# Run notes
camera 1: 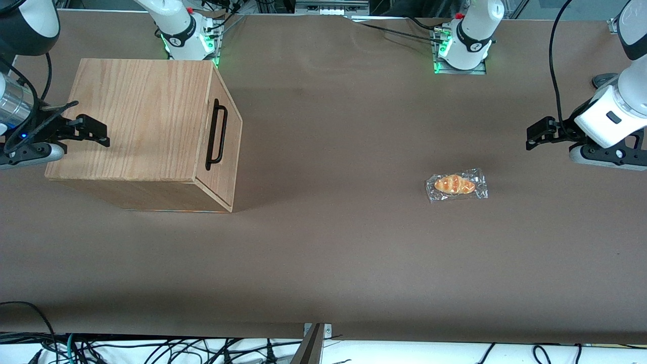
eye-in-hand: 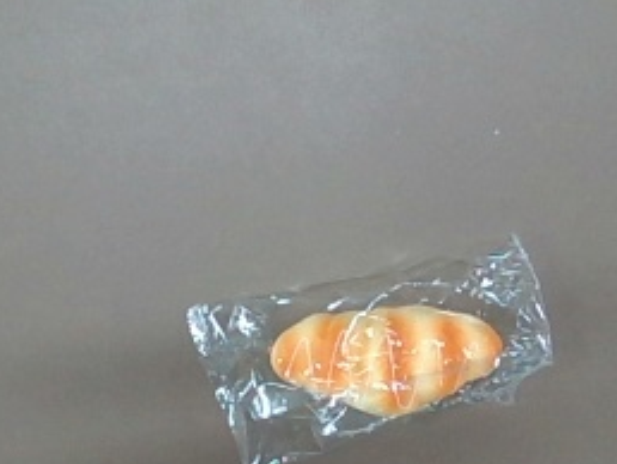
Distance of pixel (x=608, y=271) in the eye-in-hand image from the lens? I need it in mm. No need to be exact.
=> ~557 mm
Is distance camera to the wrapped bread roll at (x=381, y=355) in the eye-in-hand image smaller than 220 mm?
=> no
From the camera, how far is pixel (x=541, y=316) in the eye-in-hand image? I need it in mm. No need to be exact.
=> ~557 mm
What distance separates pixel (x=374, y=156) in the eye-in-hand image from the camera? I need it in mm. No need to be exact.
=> ~550 mm
